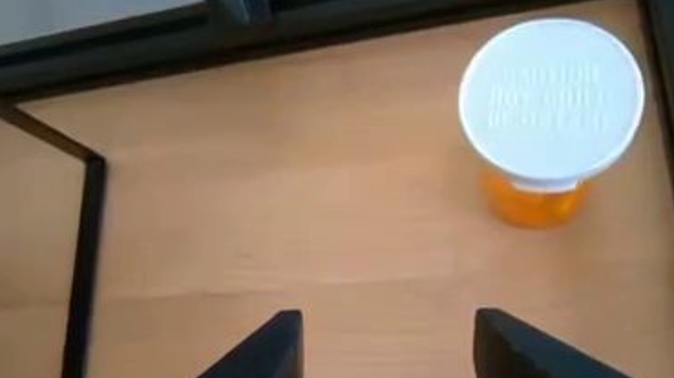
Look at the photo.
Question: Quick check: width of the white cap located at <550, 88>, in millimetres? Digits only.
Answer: 44

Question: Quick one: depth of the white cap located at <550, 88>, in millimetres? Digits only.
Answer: 150

